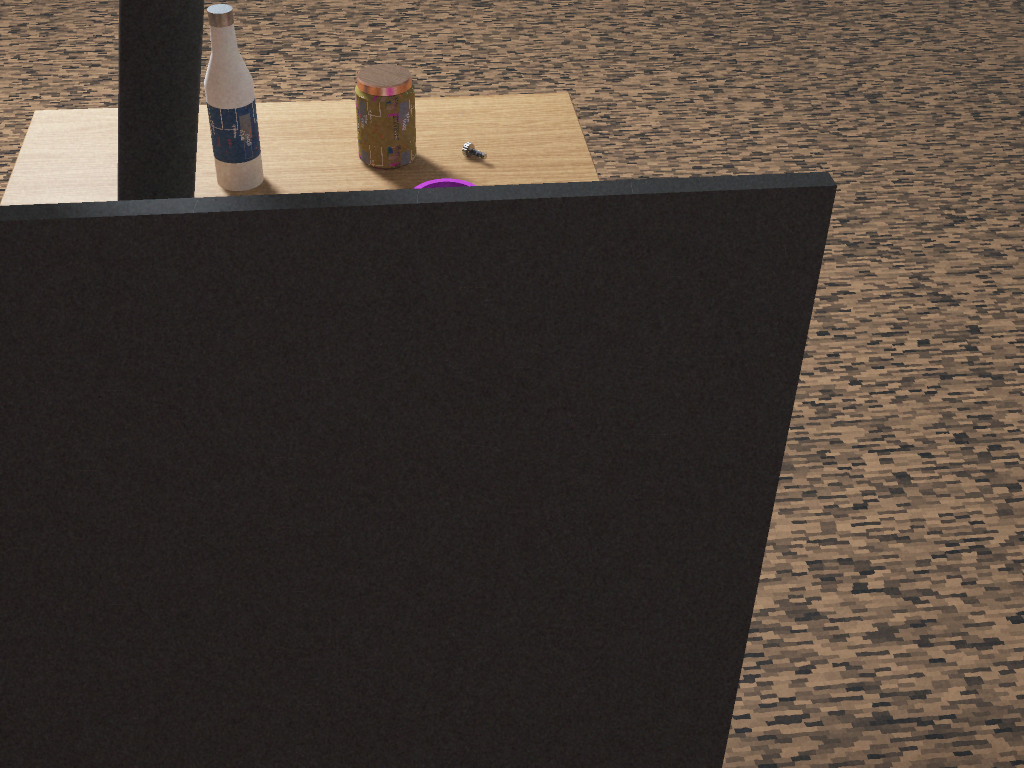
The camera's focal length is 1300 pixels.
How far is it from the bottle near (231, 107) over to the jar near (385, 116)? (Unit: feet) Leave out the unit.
0.6
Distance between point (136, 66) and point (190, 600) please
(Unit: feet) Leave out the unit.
1.5
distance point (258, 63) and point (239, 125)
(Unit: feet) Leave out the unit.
8.3
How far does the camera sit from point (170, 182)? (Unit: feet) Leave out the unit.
3.8
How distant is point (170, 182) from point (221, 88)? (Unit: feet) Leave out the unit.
1.5
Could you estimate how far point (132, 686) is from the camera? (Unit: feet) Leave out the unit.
3.7
